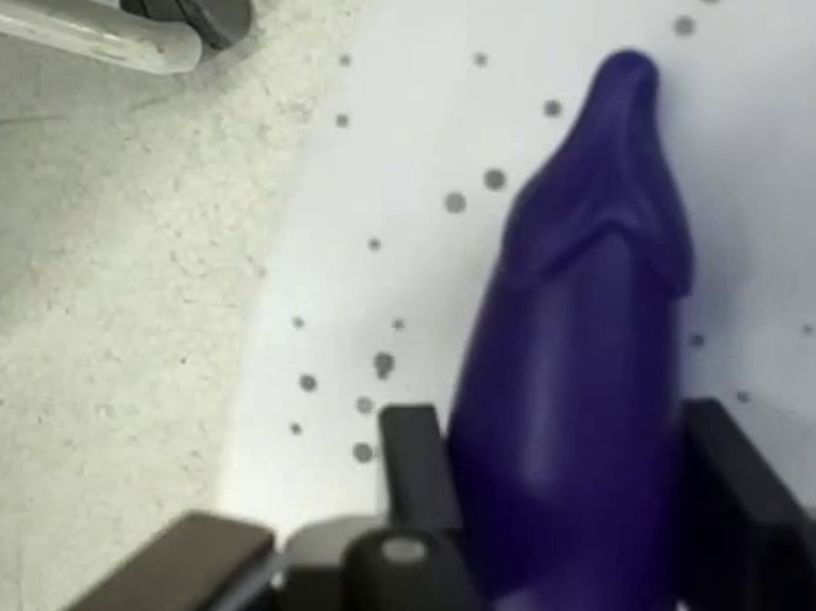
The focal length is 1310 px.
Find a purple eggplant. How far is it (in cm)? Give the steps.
Pixel: (576, 385)
Opposite edges: (452, 406), (680, 403)
Size in pixels = sqrt((680 - 452)^2 + (406 - 403)^2) = 228 px
Actual size: about 2.7 cm
Distance = focal length * actual size / size in pixels = 1310 * 2.7 / 228 = 15.5 cm
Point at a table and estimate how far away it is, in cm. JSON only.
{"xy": [790, 166], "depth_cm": 16.4}
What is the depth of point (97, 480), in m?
0.86
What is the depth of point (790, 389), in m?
0.17
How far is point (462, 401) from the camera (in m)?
0.16
